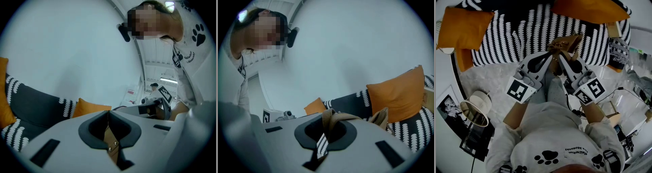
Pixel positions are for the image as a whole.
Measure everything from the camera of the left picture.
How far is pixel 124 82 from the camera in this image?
119.8cm

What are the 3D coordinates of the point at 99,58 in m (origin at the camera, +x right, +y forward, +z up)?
(-0.121, 0.634, 0.378)

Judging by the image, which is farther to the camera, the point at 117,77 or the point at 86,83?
the point at 117,77

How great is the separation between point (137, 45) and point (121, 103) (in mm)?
2046

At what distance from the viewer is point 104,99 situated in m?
0.856

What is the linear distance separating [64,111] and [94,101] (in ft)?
1.325

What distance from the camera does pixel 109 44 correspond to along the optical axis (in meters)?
0.688

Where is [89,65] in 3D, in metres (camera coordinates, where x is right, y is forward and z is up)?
(-0.219, 0.575, 0.249)

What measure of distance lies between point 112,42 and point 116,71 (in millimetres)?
517

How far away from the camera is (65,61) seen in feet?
1.260

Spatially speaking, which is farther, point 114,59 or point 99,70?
point 114,59

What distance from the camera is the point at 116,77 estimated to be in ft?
3.130

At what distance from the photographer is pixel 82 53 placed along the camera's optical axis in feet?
1.562

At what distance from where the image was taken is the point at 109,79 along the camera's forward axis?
843 mm

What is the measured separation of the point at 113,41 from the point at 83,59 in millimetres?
654

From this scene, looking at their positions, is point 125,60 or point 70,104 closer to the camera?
point 70,104

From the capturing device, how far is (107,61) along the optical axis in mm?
745

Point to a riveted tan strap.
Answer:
(110, 140)
